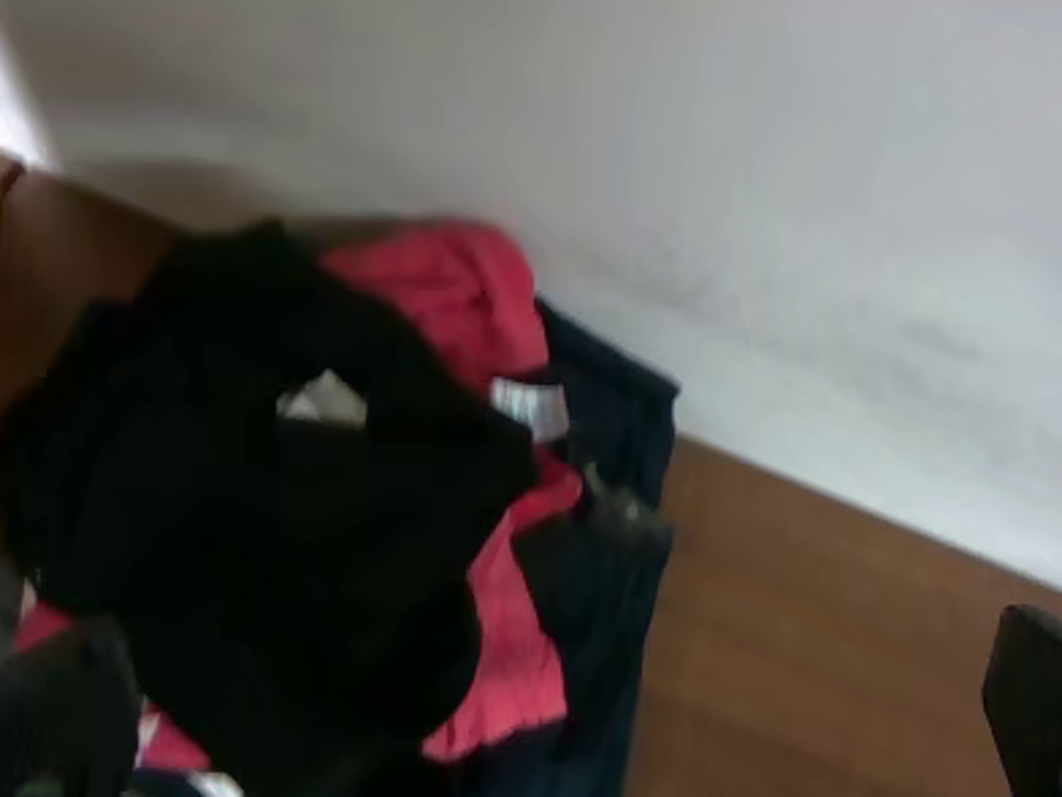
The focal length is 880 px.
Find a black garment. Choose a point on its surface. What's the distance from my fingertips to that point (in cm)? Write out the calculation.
Where the fingertips would meet: pixel (559, 658), depth ≈ 9.5 cm
Black garment: pixel (269, 538), depth ≈ 31.7 cm
Forward = object depth - fingertip depth = 31.7 - 9.5 = 22.2 cm
Right of the fingertips ≈ -10.7 cm
Down from the fingertips ≈ 3.5 cm
Total distance = √(forward² + right² + down²) = √(22.2² + (-10.7)² + 3.5²) = 24.9 cm
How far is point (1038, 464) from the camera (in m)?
0.461
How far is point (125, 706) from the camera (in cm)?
9.3
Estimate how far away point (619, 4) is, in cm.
32.5
